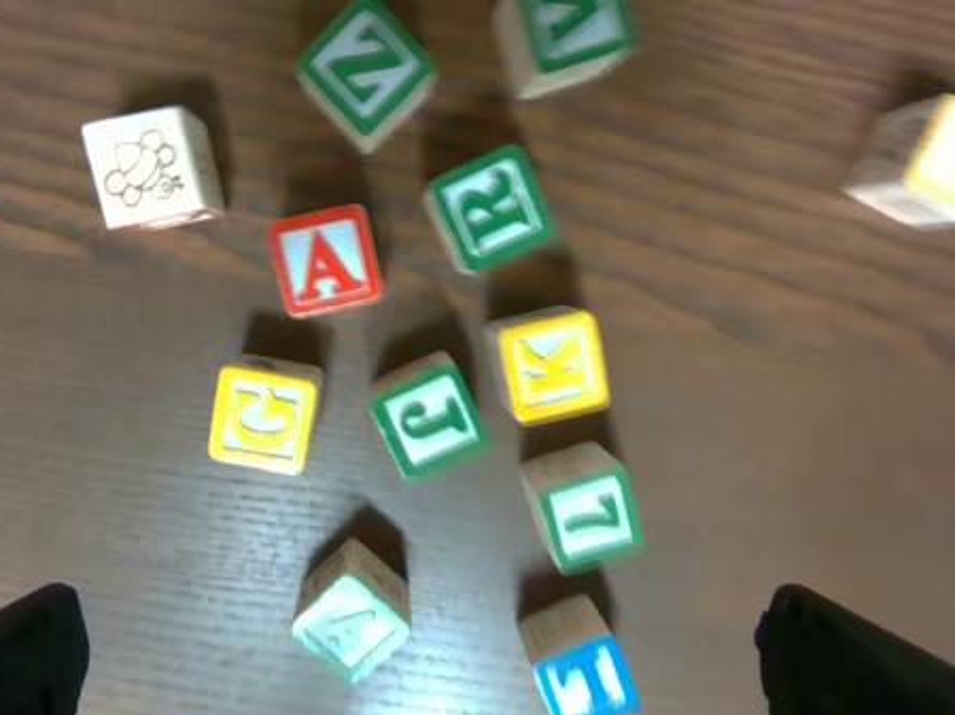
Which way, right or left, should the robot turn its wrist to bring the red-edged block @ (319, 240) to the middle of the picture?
left
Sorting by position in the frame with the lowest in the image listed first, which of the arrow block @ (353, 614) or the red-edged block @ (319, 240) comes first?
the arrow block
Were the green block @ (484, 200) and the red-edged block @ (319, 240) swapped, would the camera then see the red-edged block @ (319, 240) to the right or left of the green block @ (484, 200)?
right
